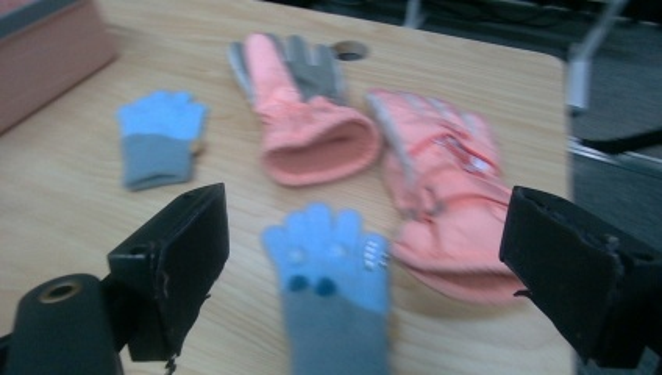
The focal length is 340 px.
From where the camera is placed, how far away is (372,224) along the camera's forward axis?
26.3cm

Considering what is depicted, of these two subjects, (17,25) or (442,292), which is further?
(17,25)

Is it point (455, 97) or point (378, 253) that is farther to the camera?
point (455, 97)

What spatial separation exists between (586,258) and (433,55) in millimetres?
399

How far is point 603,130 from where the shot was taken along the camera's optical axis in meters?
1.181

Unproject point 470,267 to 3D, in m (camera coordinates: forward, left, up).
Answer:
(0.192, -0.080, -0.046)

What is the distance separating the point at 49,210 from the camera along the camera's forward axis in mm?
275

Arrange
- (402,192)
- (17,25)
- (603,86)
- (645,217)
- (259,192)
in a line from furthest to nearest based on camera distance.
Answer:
(603,86) > (645,217) > (17,25) > (259,192) > (402,192)

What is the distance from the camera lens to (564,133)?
32.6 cm

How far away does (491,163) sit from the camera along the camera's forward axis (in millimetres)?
267

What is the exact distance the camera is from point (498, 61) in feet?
1.329

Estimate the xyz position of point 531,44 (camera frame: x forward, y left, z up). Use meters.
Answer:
(1.556, -0.930, 0.658)

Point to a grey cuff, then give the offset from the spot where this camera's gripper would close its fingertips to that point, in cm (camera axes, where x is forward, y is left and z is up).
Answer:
(336, 330), offset (8.8, 0.5, -7.8)

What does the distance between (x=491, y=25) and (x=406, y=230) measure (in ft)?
6.007

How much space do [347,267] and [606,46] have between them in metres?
1.926

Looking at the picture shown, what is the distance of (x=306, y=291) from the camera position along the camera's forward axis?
219mm

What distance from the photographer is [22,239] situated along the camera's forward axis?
258 mm

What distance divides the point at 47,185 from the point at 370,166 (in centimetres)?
28.1
